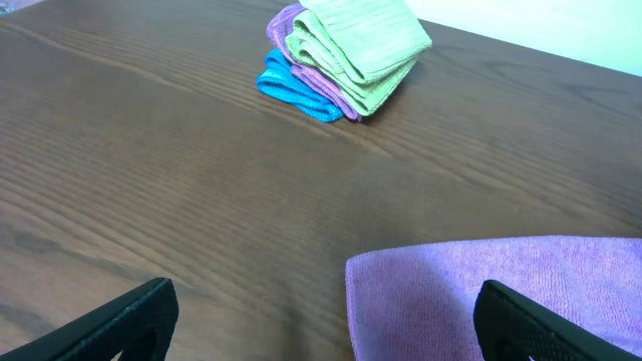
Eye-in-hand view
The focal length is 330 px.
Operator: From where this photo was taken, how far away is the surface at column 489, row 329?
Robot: It's roughly 0.088 m from the lens.
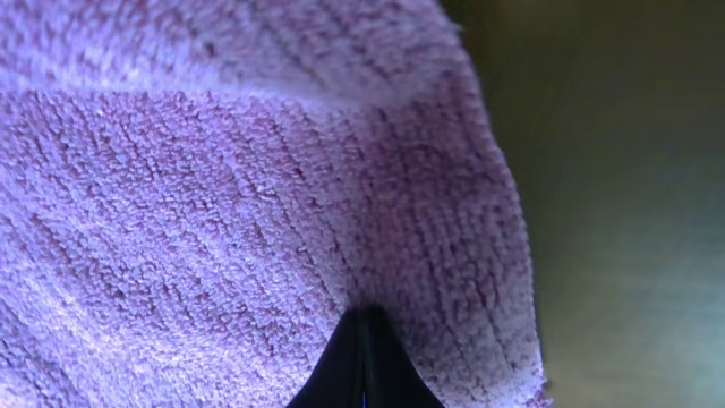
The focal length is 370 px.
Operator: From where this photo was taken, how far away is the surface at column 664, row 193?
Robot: It's roughly 0.077 m from the lens.
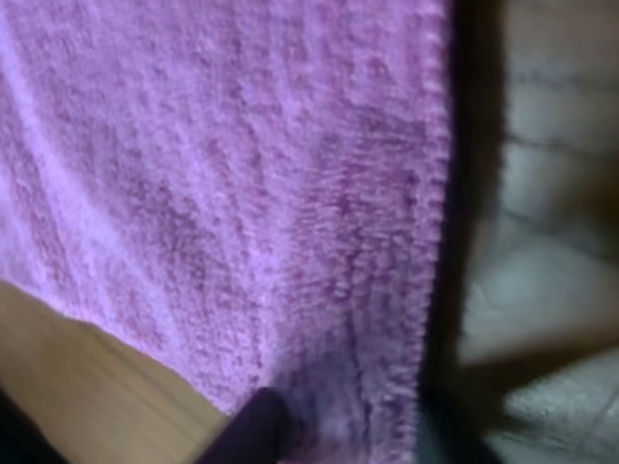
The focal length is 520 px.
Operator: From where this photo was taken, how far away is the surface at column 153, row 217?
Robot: It's roughly 0.120 m from the lens.
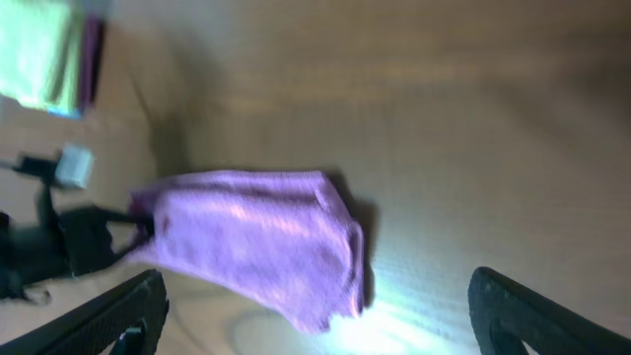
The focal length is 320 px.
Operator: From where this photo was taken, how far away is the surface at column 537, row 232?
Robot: It's roughly 0.186 m from the lens.
